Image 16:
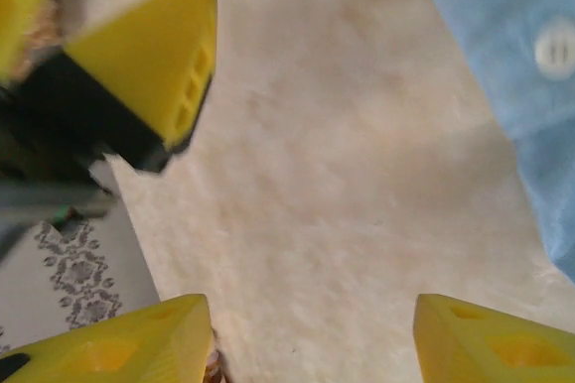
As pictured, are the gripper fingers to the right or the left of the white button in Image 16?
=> Left.
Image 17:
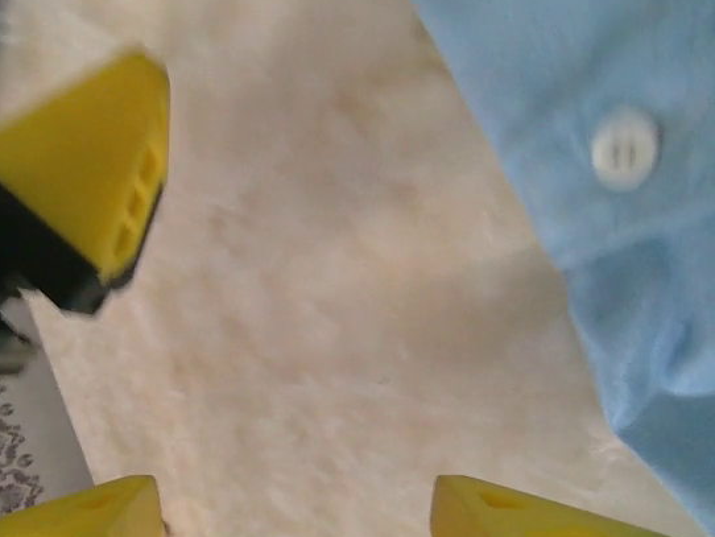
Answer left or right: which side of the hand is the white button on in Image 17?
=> Right.
